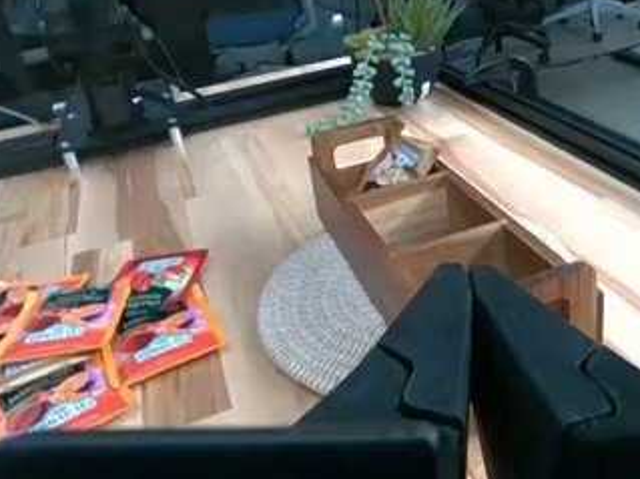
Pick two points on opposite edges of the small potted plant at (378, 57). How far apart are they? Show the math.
True span ≈ 10.7 cm
Edge pixels: (346, 43), (434, 81)
Span in pixels = √((434 − 346)² + (81 − 43)²) = 96 px
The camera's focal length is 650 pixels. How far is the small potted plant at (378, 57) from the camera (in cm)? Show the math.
Distance = focal length × true span / span in pixels = 650 × 10.7 / 96 = 72.4 cm
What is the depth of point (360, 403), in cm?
6.1
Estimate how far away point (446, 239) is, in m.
0.35
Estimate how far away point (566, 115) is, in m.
0.62
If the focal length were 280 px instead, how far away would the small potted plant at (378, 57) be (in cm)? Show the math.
Distance = focal length × true span / span in pixels = 280 × 10.7 / 96 = 31.2 cm
